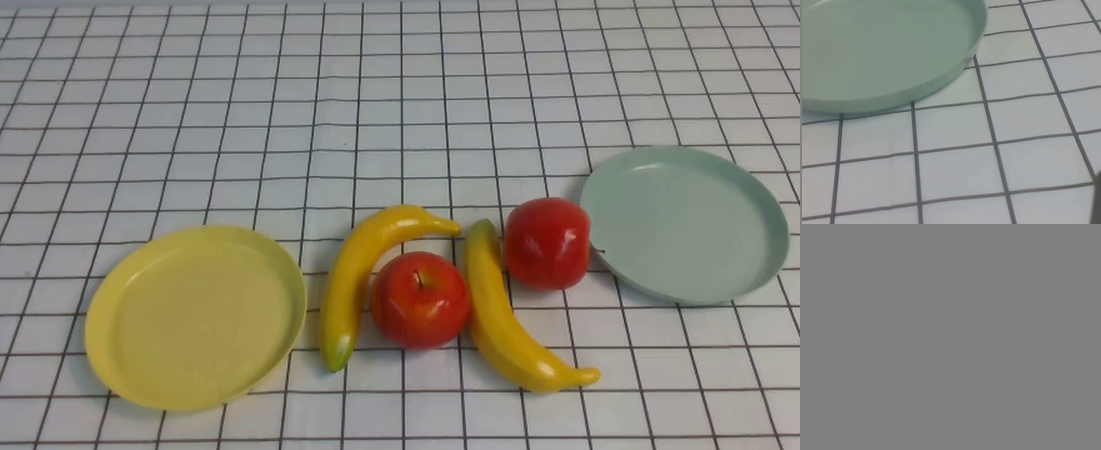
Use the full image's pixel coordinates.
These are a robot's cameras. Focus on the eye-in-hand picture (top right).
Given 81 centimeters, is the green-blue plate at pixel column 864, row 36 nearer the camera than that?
Yes

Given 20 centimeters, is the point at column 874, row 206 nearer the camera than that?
No

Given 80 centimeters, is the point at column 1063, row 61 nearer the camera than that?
Yes

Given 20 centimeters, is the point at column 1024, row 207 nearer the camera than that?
No

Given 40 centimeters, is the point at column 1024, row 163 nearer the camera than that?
Yes

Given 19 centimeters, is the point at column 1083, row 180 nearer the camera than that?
No

